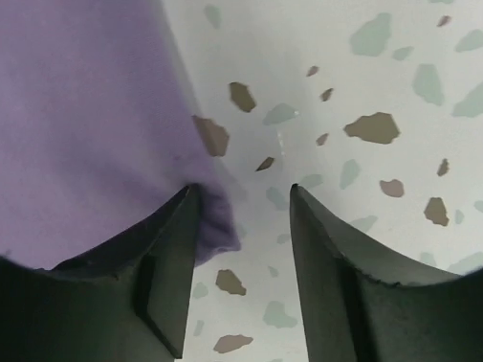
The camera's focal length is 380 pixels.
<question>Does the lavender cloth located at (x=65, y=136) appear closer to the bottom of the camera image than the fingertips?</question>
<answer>No</answer>
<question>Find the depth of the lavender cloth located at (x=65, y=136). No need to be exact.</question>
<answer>About 149 millimeters</answer>
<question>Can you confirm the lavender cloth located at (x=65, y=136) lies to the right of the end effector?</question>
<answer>No</answer>
